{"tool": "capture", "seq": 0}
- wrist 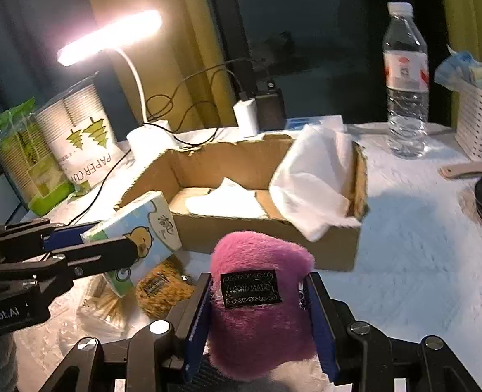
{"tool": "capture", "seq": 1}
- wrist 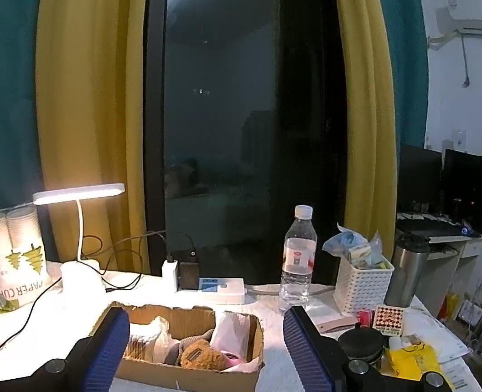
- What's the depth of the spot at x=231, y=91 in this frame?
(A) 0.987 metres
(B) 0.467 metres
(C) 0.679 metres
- (A) 0.987 metres
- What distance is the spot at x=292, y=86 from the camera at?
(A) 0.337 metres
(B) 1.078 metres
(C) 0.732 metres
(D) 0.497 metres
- (B) 1.078 metres
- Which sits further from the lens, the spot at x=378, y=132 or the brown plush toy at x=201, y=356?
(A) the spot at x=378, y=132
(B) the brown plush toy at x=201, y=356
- (A) the spot at x=378, y=132
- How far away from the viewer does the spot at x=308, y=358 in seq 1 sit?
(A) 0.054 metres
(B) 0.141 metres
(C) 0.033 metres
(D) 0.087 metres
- (D) 0.087 metres
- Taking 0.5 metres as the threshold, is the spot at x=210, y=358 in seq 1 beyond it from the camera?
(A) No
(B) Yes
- (A) No
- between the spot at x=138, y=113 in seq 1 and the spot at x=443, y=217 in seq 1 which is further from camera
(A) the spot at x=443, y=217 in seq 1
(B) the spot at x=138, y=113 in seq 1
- (A) the spot at x=443, y=217 in seq 1
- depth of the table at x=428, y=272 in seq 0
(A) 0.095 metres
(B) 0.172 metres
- (B) 0.172 metres
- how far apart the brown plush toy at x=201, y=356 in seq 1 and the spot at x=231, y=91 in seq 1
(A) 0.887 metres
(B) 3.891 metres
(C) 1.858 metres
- (A) 0.887 metres
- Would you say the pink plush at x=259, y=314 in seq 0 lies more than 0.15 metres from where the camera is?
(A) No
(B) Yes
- (A) No
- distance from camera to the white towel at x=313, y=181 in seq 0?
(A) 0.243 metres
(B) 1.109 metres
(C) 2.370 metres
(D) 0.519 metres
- (A) 0.243 metres
